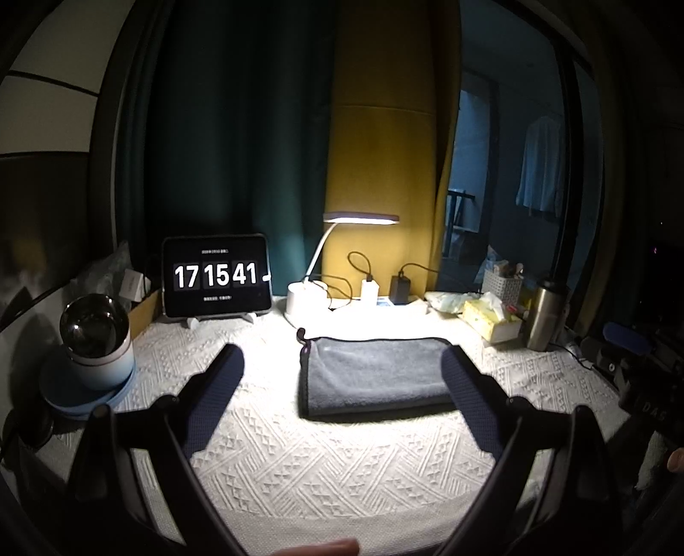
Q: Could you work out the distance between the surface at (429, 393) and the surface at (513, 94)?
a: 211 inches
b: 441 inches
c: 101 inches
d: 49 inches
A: c
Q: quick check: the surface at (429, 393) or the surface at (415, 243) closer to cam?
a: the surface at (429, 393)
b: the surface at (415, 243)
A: a
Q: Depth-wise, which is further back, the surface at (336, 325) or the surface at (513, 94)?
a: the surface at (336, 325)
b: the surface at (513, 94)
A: b
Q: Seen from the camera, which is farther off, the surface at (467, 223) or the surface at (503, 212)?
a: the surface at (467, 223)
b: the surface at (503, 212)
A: a
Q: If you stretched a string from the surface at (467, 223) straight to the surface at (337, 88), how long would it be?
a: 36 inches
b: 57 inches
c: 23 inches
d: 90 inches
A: d
